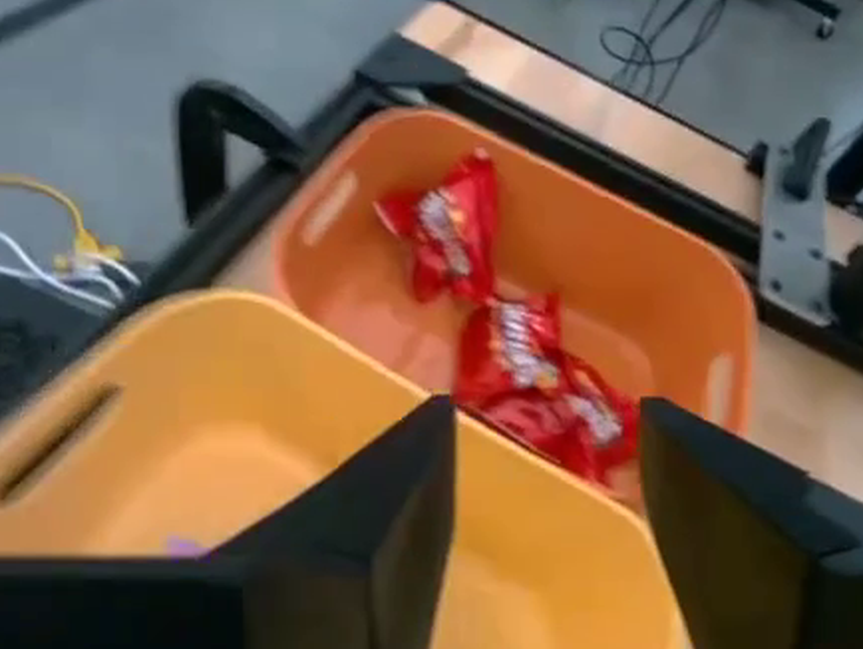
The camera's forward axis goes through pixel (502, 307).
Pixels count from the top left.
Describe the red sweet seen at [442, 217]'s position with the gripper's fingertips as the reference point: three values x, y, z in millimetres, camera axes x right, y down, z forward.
(-40, -64, 215)
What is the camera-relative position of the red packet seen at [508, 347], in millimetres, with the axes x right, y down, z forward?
(3, 20, 319)
